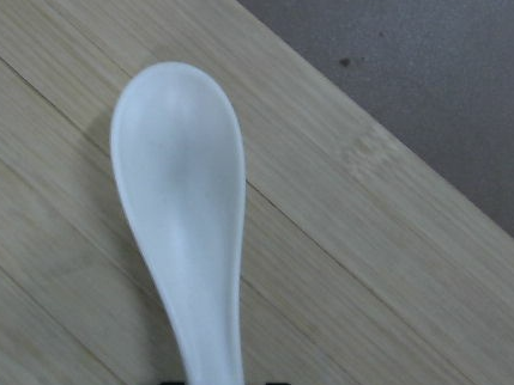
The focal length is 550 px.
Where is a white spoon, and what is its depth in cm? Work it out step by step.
Location: (174, 135)
Edge pixels: (173, 62), (185, 368)
Apparent size = sqrt((185 - 173)^2 + (368 - 62)^2) = 306 px
Real size ≈ 8.2 cm
Depth = focal length * real size / apparent size = 550 * 8.2 / 306 = 14.7 cm
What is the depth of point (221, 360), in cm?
14.7
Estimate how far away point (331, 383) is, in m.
0.160
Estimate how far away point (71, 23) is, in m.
0.172
